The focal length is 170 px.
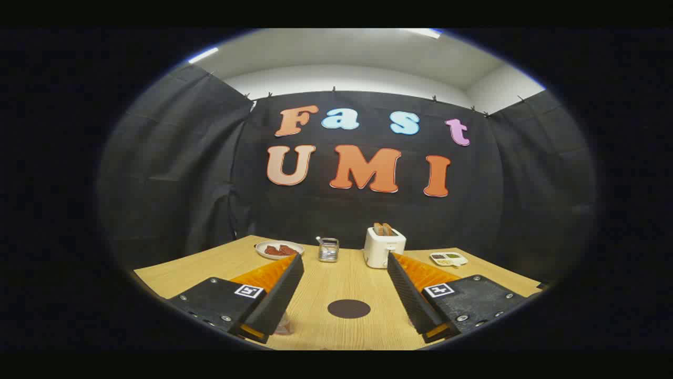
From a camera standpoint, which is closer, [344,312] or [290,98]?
[344,312]

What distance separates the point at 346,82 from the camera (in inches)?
43.82

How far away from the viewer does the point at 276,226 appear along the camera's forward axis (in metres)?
1.017

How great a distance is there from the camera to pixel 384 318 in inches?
11.86

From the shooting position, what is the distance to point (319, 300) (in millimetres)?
389

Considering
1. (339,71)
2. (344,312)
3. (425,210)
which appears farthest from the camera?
(339,71)

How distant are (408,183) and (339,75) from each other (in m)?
1.207

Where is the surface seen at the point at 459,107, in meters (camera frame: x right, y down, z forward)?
(0.873, -0.749, 0.870)

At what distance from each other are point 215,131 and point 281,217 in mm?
806

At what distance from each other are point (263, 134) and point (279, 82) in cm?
73.1

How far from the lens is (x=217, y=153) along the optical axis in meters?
0.891

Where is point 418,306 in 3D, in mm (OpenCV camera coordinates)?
(45, 73, 72)

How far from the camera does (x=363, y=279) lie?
53.7cm

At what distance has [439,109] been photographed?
898 mm

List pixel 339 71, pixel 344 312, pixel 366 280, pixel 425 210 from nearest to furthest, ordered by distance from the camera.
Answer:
pixel 344 312 < pixel 366 280 < pixel 425 210 < pixel 339 71

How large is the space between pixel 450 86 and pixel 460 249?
1584 mm

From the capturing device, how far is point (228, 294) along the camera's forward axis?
0.219 feet

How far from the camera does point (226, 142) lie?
94.3 cm

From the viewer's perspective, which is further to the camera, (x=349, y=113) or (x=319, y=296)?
(x=349, y=113)

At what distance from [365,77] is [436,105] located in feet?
2.146

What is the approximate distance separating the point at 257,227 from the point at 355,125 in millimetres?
975

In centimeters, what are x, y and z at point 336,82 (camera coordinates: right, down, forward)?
(-3.5, -106.8, 112.1)

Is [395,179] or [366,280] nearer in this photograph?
[366,280]
